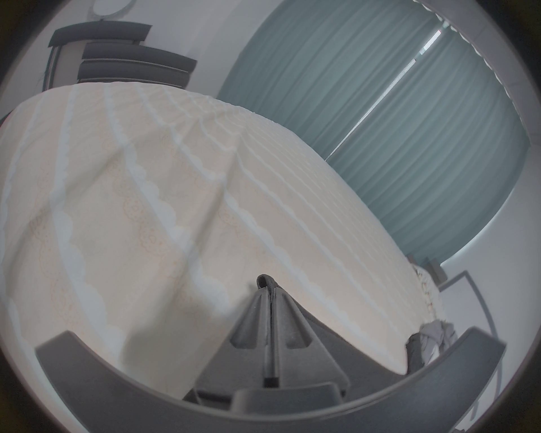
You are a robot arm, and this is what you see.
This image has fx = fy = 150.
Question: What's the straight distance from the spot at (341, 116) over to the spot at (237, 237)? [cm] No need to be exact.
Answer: 149 centimeters

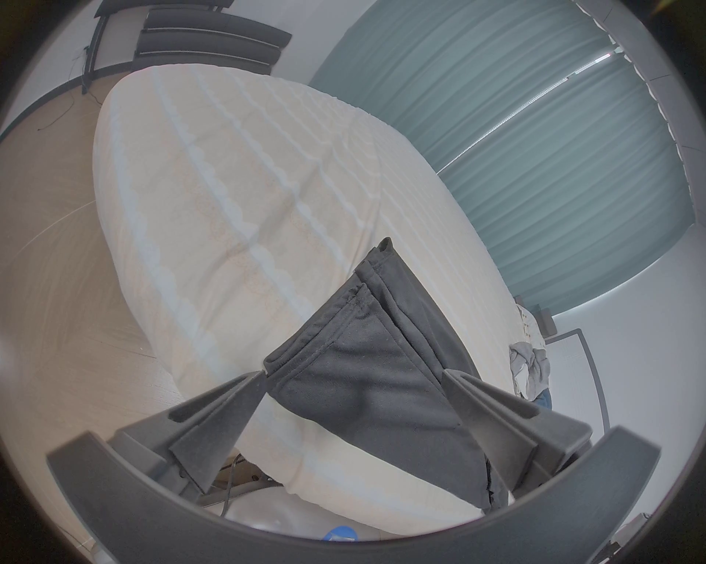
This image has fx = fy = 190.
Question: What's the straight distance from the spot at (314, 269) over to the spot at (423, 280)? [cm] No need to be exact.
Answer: 20 centimeters

